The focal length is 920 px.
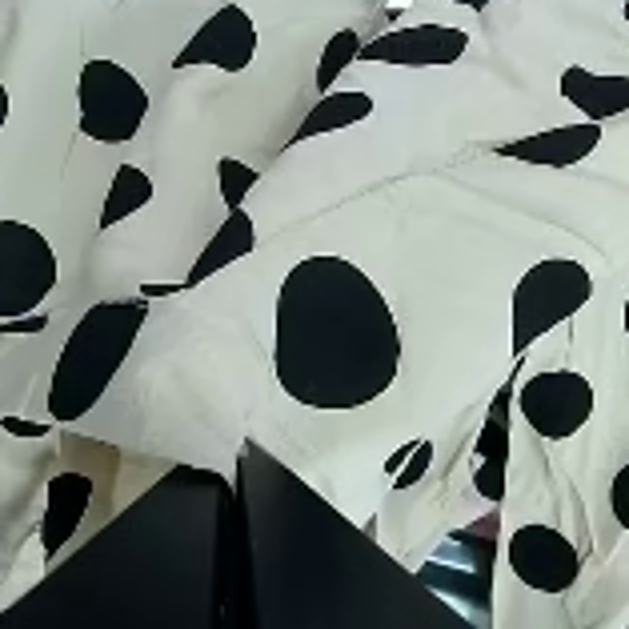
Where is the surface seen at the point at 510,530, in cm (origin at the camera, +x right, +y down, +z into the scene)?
(8.2, 9.1, 39.0)

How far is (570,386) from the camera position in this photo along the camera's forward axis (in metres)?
0.369

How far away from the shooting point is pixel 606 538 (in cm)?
38.7

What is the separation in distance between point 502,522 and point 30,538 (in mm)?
197

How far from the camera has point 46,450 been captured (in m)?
0.371

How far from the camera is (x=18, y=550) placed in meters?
0.369

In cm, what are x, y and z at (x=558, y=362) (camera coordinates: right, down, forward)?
(9.4, 1.9, 36.7)

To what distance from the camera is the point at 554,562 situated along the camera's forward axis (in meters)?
0.394

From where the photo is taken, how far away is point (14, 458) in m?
0.375

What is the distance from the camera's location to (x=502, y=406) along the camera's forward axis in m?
0.377

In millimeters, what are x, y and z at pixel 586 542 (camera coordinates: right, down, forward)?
(112, 95, 390)

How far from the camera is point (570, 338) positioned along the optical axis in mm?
365

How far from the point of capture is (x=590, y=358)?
36.6 centimetres

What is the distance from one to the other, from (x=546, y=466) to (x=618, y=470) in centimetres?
2.8
